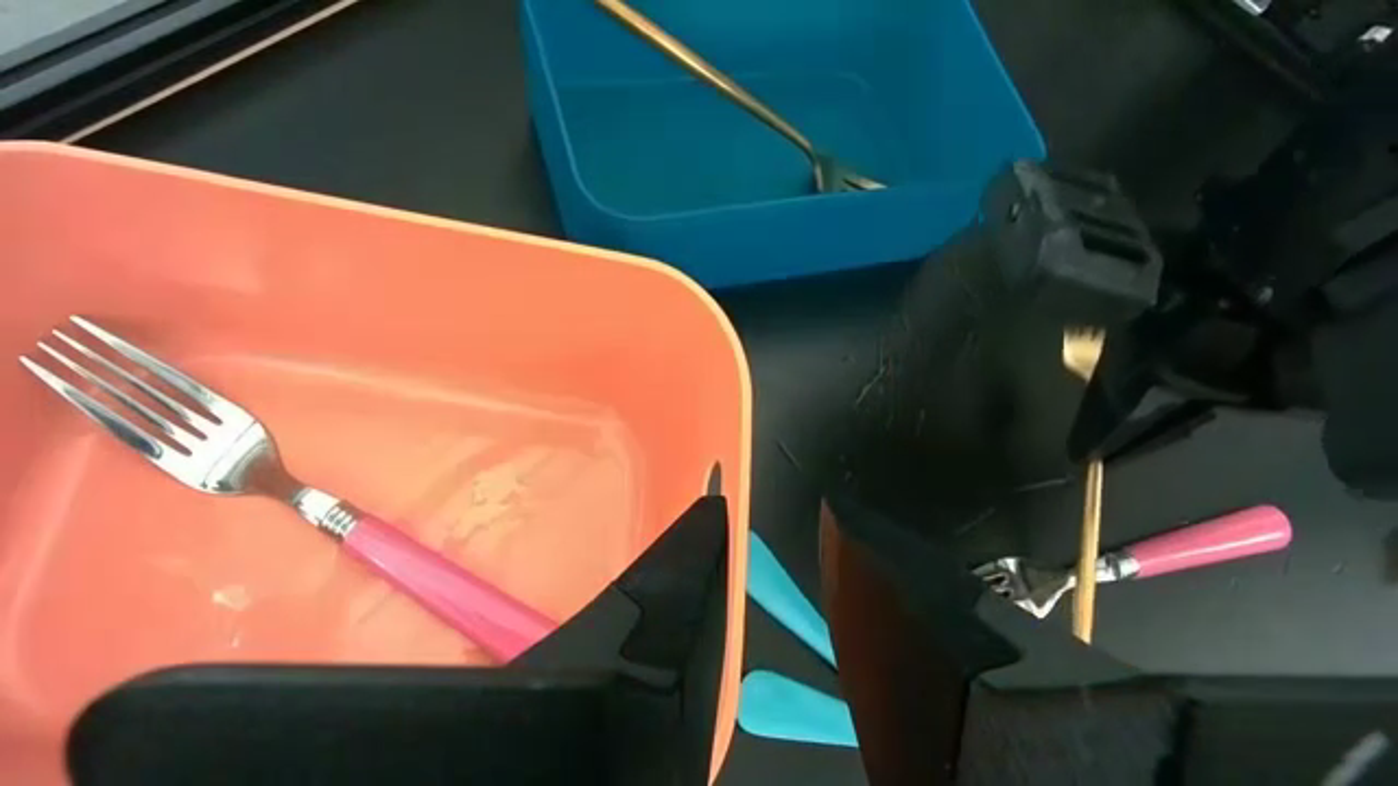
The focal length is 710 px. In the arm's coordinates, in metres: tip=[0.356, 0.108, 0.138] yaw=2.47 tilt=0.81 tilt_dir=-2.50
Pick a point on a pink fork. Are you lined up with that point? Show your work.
Pink fork: pixel (400, 562)
Where the gripper would land if lowered vertically: (628, 628)
Offset right in the image ≈ -0.072 m
Offset up in the image ≈ 0.015 m
Image right, in the arm's axes = (cos(yaw), sin(yaw)) = (cos(2.47), sin(2.47)) = (-0.783, 0.622)
Image up, in the arm's axes = (-sin(yaw), cos(yaw)) = (-0.622, -0.783)
Move = offset right * image right + offset up * image up = -0.072 * (-0.783, 0.622) + 0.015 * (-0.622, -0.783) = (0.047, -0.057) m
Goal = tip + move = (0.356, 0.108) + (0.047, -0.057) = (0.403, 0.051) m
Distance to move = sqrt(0.047^2 + (-0.057)^2) = 0.074 m
Lined up (within 0.02 m)? 0.074 >= 0.02, so no
